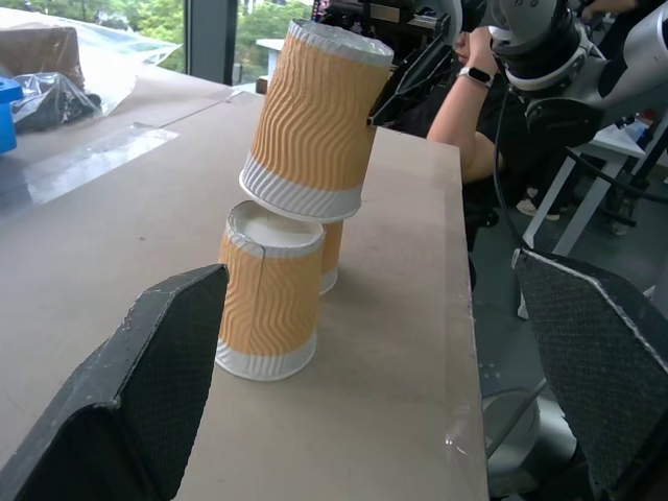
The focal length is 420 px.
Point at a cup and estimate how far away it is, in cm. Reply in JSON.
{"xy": [269, 251], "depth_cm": 19.7}
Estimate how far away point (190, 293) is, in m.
0.077
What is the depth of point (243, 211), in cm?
22.2
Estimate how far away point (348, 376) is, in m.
0.244
